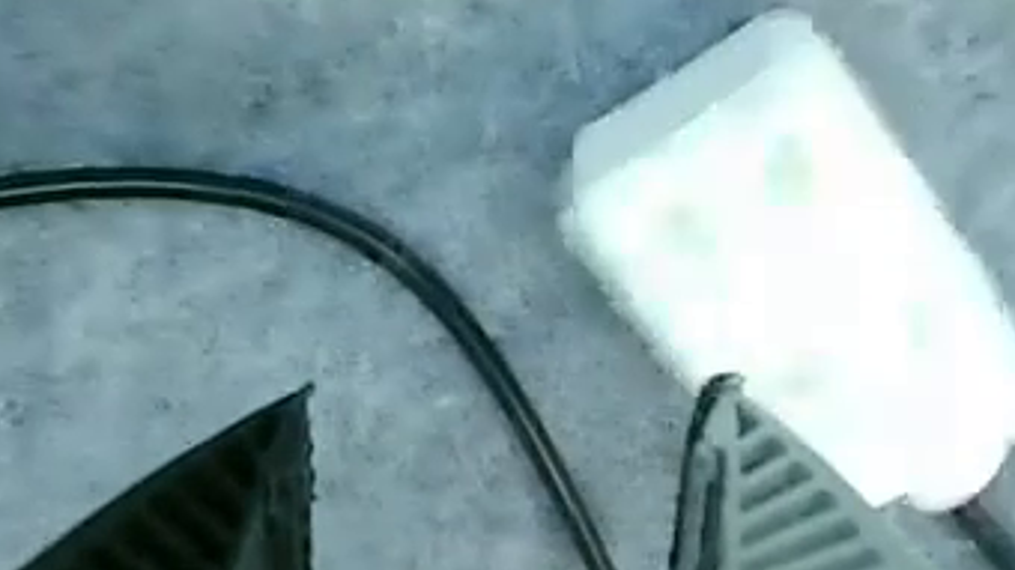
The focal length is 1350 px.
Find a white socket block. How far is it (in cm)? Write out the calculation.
Position in the image: (801, 258)
Opposite edges: (658, 80), (947, 508)
Apparent size = √((947 − 658)² + (508 − 80)²) = 516 px
Real size ≈ 5.6 cm
Distance from the camera = focal length × real size / apparent size = 1350 × 5.6 / 516 = 14.7 cm
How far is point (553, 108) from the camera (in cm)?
14.4
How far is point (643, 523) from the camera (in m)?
0.167
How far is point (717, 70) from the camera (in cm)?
13.5
